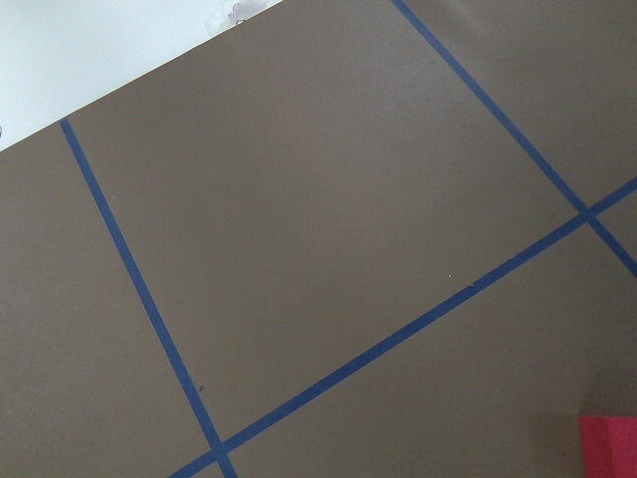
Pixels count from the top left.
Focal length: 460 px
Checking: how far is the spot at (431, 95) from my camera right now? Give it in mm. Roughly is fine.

498 mm

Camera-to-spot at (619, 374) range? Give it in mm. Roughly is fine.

398 mm

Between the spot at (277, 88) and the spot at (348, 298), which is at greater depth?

the spot at (277, 88)

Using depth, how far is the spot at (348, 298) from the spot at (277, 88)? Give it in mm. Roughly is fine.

250 mm

